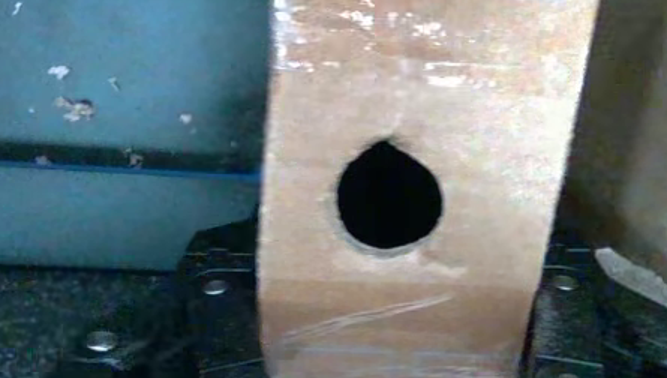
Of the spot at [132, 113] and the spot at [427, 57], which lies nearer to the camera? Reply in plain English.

The spot at [427, 57] is in front.

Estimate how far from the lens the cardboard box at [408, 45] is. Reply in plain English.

Approximately 3.9 in.

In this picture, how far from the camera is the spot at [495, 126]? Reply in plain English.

Estimated at 4.1 in.

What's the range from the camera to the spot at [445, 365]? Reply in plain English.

4.6 in or so.

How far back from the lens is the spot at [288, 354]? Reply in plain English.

Maybe 4.6 in.

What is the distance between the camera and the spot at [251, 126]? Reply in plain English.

9.7 in or so.

